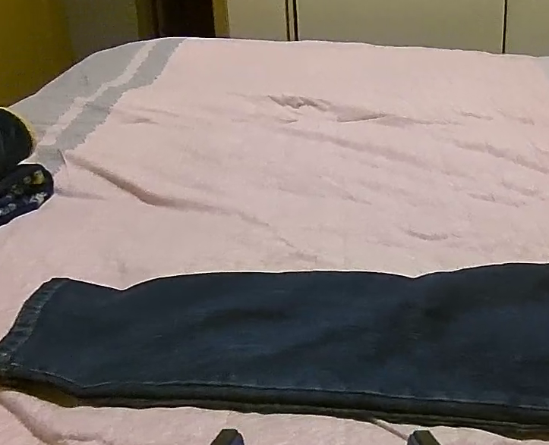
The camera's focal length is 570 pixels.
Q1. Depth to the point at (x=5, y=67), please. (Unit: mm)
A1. approx. 2121 millimeters

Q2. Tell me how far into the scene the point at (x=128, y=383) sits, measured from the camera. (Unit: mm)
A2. approx. 362 millimeters

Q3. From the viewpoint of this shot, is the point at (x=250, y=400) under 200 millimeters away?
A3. no

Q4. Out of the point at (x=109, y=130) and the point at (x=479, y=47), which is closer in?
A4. the point at (x=109, y=130)

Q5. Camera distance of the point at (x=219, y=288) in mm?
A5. approx. 451 millimeters

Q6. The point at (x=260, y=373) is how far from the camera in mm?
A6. approx. 358 millimeters

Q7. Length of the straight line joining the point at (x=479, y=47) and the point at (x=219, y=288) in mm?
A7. approx. 2189 millimeters

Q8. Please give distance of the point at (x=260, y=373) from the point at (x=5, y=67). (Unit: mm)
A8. approx. 2223 millimeters

